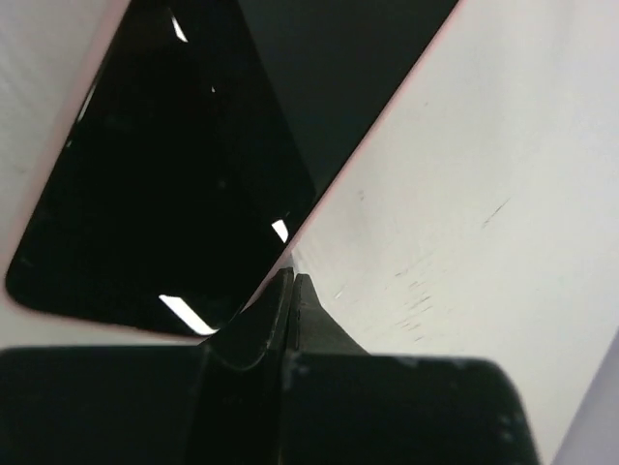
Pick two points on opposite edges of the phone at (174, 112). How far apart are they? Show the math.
Physical size ≈ 7.9 cm
Edges: (88, 55), (315, 207)
Apparent size = sqrt((315 - 88)^2 + (207 - 55)^2) = 273 px
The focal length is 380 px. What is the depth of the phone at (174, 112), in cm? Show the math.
Depth = focal length * physical size / apparent size = 380 * 7.9 / 273 = 11.0 cm
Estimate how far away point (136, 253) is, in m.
0.11
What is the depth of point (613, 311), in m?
0.39
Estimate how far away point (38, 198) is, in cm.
9.9
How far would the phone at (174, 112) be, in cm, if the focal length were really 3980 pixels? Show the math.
Depth = focal length * physical size / apparent size = 3980 * 7.9 / 273 = 115.2 cm
